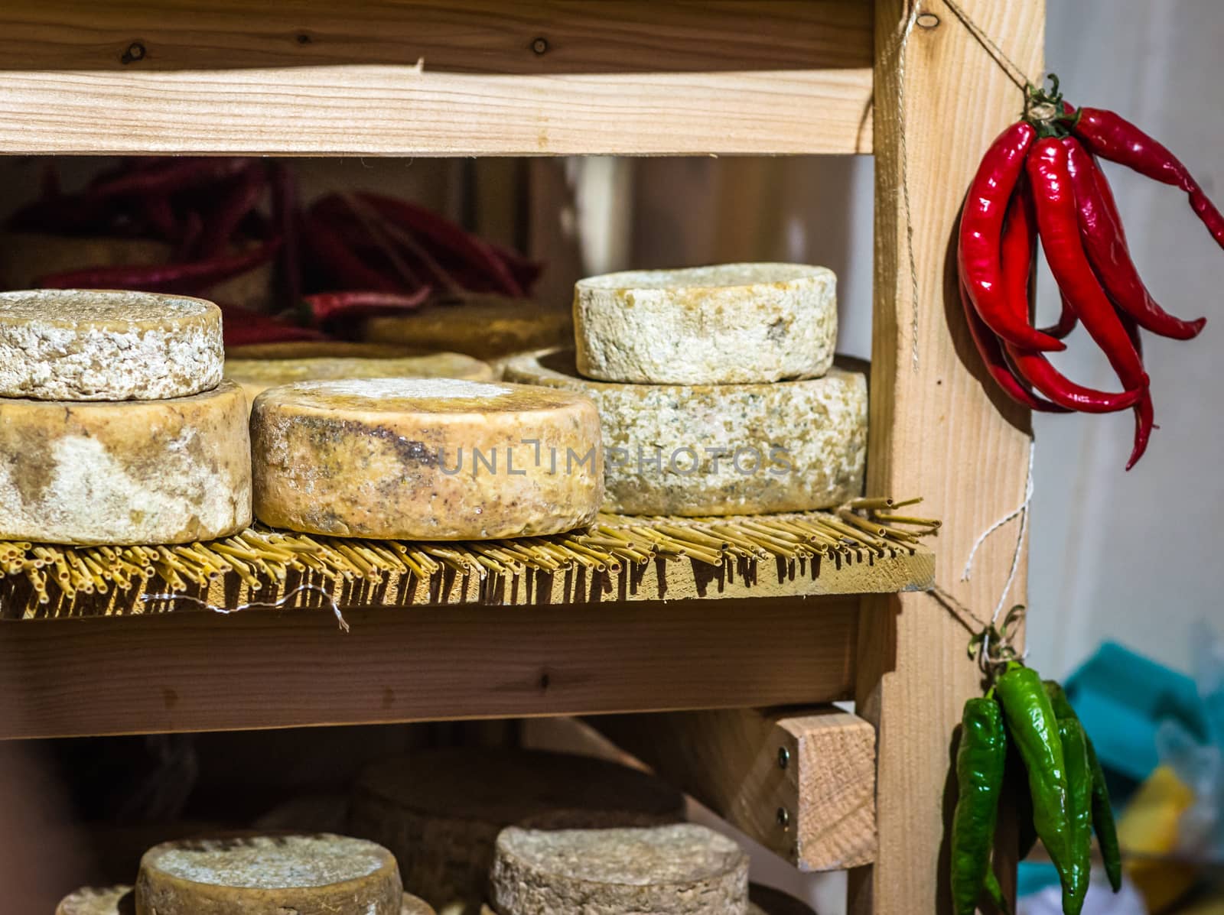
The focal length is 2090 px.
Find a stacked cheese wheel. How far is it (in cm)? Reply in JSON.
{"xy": [714, 388], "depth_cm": 107.5}
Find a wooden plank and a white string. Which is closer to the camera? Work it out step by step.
Wooden plank: at (768, 774), depth ≈ 115.7 cm
White string: at (254, 602), depth ≈ 97.5 cm
Comparison: 97.5 < 115.7
Closer: white string
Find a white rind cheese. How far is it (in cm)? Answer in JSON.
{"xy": [721, 440], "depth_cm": 107.6}
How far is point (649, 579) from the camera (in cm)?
102.2
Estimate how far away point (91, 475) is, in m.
0.951
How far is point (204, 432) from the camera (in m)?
0.972
